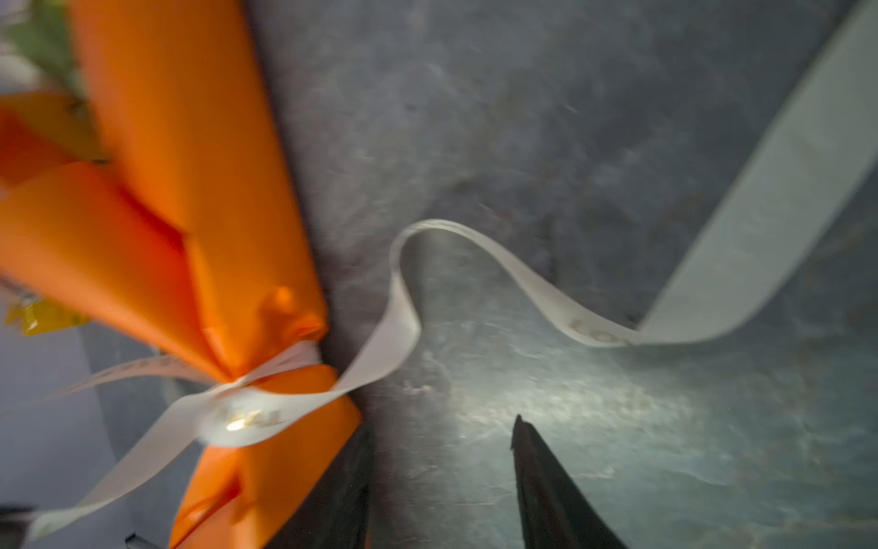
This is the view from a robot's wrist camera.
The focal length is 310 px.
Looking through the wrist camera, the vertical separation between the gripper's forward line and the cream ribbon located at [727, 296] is three centimetres up.
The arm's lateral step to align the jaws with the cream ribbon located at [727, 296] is eleven centimetres to the right.
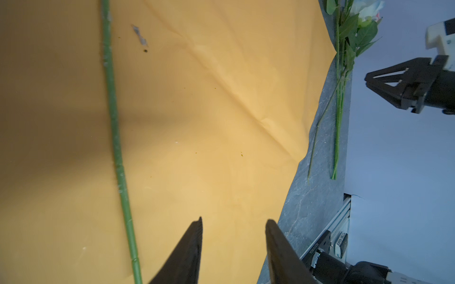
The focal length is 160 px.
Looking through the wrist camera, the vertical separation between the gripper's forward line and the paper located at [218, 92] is five centimetres up.
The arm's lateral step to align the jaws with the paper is one centimetre to the left.
